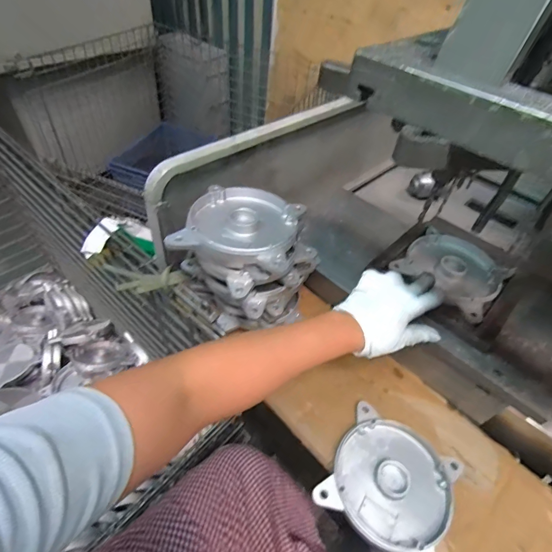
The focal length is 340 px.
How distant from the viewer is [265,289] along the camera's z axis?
1.561ft

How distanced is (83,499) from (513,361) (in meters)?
0.50

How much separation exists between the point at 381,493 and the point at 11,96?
181.8 centimetres

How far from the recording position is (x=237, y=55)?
77.58 inches

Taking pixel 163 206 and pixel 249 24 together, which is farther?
pixel 249 24

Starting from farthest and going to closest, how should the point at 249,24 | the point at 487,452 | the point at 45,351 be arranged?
the point at 249,24 → the point at 45,351 → the point at 487,452

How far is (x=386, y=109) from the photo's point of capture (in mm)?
313

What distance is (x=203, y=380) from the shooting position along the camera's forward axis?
31.4 centimetres

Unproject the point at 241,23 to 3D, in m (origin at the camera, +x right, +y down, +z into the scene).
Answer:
(-0.182, -1.347, 1.841)

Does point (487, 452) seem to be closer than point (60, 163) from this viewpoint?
Yes

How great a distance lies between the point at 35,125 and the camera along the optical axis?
143.4 centimetres

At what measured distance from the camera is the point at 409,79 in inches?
11.32

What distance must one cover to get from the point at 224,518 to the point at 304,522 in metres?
0.26

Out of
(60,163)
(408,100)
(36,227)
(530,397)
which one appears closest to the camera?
(408,100)

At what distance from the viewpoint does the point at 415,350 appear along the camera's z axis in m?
0.55

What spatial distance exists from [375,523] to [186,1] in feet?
8.48

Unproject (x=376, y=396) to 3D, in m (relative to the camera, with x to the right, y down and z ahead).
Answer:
(0.148, 0.179, 0.509)

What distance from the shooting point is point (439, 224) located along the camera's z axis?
2.264 ft

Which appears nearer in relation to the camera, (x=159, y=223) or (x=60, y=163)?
(x=159, y=223)

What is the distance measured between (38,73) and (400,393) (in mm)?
1639

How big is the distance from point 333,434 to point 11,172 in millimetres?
1130

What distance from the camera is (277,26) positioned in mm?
1651

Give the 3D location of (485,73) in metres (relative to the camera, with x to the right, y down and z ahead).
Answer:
(0.159, -0.154, 0.262)
